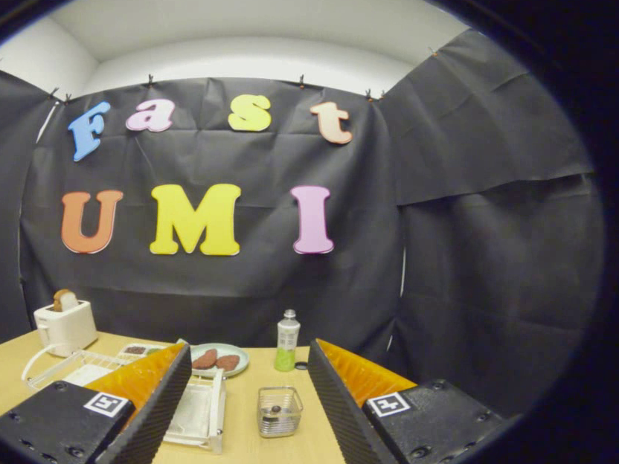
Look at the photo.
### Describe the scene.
A two-jawed gripper with orange and black fingers faces a light wooden table holding kitchen items. Behind the table, a black sheet hangs on the wall with large colourful letters on it. The view is wide-angle, with dark curved edges.

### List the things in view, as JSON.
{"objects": ["toaster", "bread", "white rack", "plate with brown food", "bottle", "small clear container", "table", "colourful letters", "black backdrop", "gripper jaws"]}

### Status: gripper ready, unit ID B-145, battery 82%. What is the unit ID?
The unit ID is B-145.

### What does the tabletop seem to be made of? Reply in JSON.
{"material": "wood"}

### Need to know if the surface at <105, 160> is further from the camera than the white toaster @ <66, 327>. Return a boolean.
true

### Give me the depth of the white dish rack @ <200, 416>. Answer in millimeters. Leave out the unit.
291

